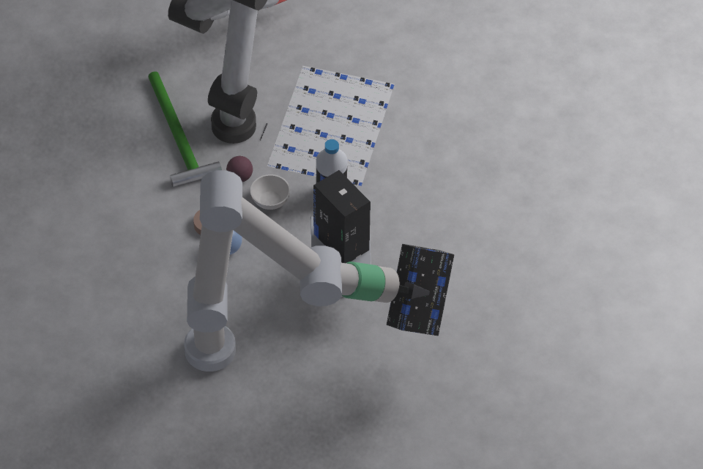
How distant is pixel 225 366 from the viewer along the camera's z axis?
5.08 m

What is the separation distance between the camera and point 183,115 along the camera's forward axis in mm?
5482

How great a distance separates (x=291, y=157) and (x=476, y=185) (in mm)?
404

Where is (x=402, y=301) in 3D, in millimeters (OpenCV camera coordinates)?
(100, 132, 4929)

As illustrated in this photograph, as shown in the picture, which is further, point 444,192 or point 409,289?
point 444,192

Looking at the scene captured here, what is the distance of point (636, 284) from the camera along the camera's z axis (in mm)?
5216

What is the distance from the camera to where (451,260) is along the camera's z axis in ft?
16.22

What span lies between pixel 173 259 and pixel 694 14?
134.6 cm

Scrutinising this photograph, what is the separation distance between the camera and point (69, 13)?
566.1 centimetres

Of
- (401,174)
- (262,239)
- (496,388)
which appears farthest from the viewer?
(401,174)

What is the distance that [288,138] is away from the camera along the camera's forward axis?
214.35 inches

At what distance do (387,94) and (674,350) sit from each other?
0.90 metres

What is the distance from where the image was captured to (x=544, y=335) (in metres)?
5.13

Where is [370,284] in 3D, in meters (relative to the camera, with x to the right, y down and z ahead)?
(0.036, 0.097, 4.826)

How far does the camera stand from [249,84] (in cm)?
553.8

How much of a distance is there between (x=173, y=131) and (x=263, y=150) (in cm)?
19.9

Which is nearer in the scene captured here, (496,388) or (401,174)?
(496,388)
